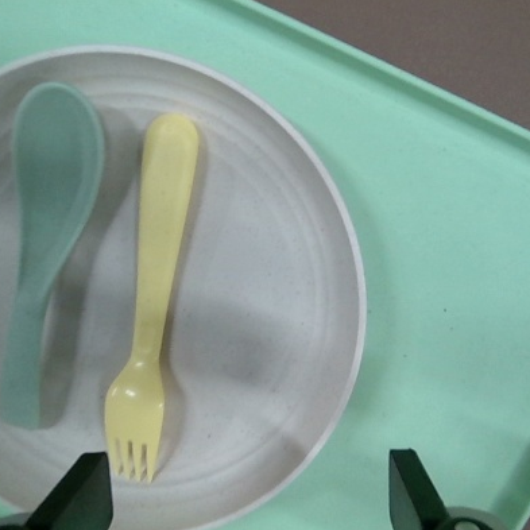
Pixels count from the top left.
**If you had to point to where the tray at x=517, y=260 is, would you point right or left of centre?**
Right

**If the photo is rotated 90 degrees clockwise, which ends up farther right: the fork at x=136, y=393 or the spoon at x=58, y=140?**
The spoon

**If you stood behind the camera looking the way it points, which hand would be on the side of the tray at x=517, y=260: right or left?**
Right

